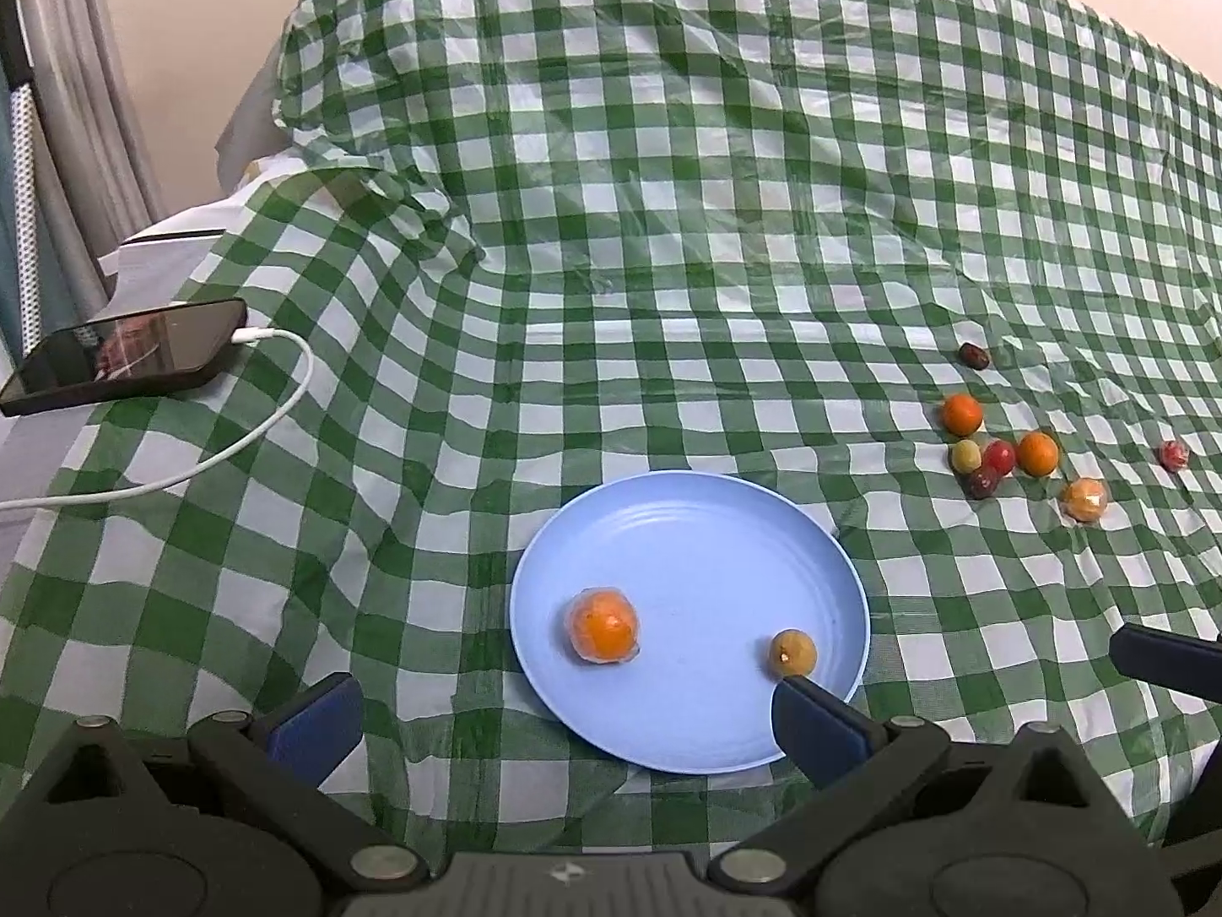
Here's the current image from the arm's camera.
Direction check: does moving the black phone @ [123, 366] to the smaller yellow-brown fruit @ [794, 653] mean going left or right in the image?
Right
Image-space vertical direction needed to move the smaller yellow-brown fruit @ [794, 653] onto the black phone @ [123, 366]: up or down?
Up
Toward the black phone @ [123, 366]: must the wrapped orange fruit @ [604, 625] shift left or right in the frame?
Left
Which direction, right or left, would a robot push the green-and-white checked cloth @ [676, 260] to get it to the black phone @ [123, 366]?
Left
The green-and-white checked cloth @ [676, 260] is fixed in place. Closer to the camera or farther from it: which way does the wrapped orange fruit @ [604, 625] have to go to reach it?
Farther
